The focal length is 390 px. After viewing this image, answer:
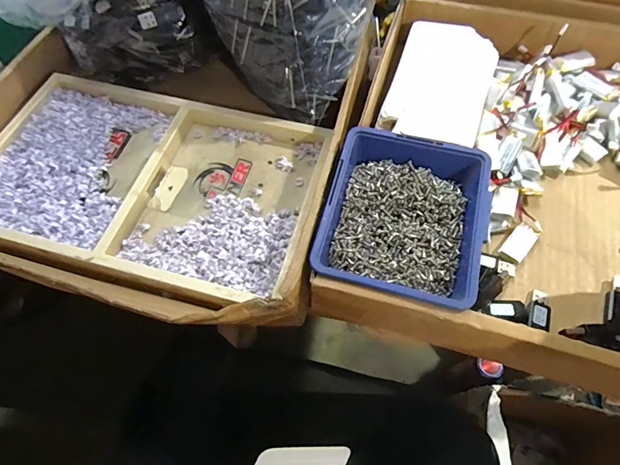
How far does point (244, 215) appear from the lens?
36.1 cm

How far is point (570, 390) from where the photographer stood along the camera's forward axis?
63.2 cm

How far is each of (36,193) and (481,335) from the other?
0.41 meters

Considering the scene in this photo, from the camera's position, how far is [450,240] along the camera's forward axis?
1.022ft

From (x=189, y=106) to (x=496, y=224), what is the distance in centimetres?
32.8

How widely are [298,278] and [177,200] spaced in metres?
0.16

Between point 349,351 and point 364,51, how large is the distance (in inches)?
32.17

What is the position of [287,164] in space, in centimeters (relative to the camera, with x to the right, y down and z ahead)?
(-2.3, -6.8, 39.4)

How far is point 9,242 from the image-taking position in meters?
0.34

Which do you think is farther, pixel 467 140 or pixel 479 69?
pixel 479 69

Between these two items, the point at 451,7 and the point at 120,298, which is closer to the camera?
the point at 120,298

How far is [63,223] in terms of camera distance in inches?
13.83

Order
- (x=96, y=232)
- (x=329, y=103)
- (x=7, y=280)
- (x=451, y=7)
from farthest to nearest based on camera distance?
1. (x=7, y=280)
2. (x=451, y=7)
3. (x=329, y=103)
4. (x=96, y=232)

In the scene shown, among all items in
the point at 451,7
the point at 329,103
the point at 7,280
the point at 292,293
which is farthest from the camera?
the point at 7,280

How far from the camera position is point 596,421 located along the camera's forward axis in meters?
0.80

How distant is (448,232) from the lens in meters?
0.32

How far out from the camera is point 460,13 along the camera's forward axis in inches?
17.35

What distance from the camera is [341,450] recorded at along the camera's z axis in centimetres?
26.8

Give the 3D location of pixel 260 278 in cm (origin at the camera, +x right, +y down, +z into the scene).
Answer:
(-4.2, 4.0, 33.1)

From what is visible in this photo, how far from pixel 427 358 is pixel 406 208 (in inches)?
30.57

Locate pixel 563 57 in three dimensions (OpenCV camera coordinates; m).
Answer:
(0.280, -0.193, 0.426)

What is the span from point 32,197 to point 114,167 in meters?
0.08

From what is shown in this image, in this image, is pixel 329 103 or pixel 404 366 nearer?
pixel 329 103
